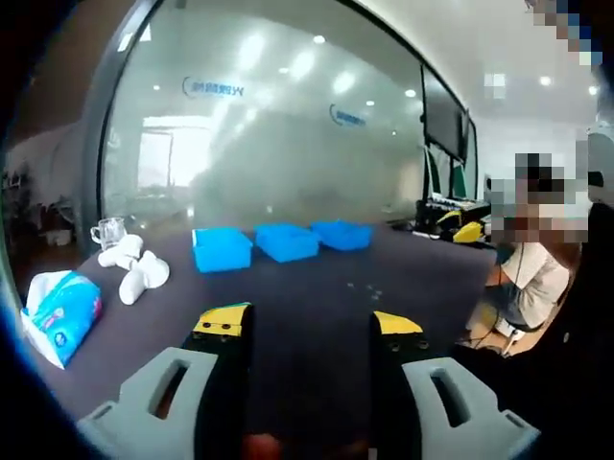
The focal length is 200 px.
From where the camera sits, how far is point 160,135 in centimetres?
48.8

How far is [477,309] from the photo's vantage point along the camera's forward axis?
9.00 inches

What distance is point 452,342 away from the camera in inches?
6.78

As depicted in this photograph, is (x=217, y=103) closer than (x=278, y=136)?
Yes

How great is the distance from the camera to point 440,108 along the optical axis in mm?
737

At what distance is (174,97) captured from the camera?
475mm

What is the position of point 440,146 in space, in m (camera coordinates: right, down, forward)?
(0.602, -0.362, 0.777)

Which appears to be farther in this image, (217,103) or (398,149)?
(398,149)

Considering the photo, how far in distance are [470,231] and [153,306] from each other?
503 mm

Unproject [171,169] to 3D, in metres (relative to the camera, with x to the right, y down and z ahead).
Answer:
(-0.470, -0.177, 0.538)

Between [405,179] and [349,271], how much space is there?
3.627 feet

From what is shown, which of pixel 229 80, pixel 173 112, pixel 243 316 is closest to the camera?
pixel 243 316

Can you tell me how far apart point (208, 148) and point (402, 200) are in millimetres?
1190

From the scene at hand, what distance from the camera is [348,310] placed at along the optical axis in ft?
0.87

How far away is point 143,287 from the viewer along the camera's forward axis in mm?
225

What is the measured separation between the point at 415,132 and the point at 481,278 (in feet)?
4.25

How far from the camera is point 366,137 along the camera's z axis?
99.9cm

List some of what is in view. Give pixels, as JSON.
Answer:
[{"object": "blue tissue pack", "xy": [58, 311]}]
